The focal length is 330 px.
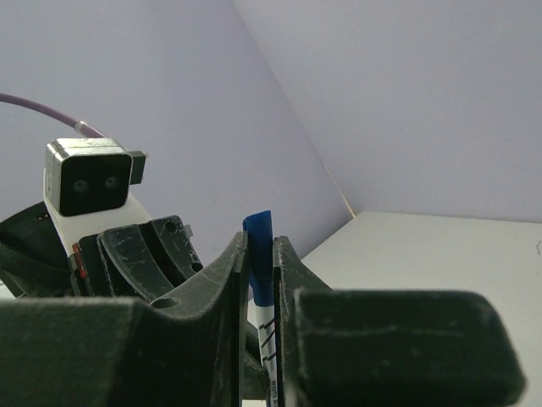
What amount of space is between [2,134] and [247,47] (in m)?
0.578

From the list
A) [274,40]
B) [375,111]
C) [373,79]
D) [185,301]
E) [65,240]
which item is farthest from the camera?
[274,40]

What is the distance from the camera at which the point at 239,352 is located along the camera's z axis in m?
0.094

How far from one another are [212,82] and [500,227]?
0.697 meters

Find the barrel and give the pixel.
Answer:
[271,348]

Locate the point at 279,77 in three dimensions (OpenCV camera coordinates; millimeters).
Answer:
(6, -325, 877)

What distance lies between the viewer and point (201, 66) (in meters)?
0.819

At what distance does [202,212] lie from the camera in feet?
2.728

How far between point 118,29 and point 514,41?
75.4 cm

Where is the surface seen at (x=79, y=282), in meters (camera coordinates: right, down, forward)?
(-0.113, 0.046, 0.188)

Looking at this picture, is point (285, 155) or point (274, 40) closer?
point (274, 40)

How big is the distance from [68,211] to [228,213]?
2.173ft

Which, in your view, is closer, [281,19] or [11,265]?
[11,265]

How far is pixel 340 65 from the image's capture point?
0.686m

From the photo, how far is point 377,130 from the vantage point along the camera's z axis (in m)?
0.715

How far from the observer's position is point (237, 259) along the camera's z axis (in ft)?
0.360

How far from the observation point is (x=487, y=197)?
590mm

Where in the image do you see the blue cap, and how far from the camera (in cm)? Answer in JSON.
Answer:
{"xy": [260, 255], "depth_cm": 14.7}

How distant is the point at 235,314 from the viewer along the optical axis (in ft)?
0.282
